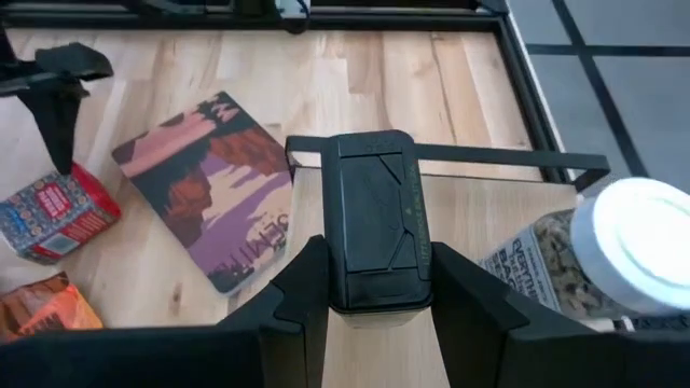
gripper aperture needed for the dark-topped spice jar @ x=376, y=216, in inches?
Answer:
about 1.2 in
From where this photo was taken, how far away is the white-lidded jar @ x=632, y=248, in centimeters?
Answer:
about 10.9 cm
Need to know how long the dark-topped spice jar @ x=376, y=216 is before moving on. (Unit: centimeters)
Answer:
about 5.5 cm
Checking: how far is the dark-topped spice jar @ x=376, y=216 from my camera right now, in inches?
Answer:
about 4.1 in
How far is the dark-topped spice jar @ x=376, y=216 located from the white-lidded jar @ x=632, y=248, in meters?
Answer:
about 0.082 m
